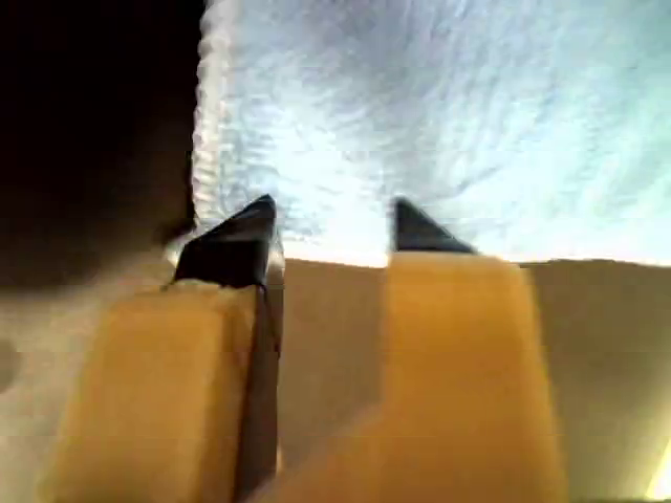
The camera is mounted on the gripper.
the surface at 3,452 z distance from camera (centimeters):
17
